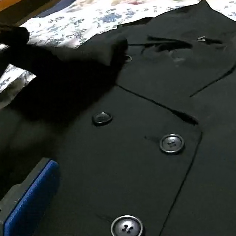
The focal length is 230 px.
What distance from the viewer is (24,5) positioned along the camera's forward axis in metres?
1.337

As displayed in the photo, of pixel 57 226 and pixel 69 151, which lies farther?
pixel 69 151

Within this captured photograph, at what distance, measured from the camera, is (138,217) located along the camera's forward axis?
148 mm

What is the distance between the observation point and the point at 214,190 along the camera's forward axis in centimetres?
14.8

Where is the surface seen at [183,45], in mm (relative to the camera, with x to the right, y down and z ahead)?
(93, -104, 308)

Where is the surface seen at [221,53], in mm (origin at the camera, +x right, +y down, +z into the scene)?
(133, -81, 265)

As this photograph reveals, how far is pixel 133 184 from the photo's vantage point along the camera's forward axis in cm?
17.1

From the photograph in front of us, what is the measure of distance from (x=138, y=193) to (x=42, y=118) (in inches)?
5.85

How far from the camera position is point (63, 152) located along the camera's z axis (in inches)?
8.43

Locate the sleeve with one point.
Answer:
(69, 62)

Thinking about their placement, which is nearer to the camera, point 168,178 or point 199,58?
point 168,178

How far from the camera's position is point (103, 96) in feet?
0.883

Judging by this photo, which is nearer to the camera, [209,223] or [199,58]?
[209,223]

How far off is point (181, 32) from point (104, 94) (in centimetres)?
16.5

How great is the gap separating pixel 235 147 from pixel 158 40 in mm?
221

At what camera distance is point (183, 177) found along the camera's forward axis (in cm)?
16.3

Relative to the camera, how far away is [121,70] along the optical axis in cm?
30.3

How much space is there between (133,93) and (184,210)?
15.1cm
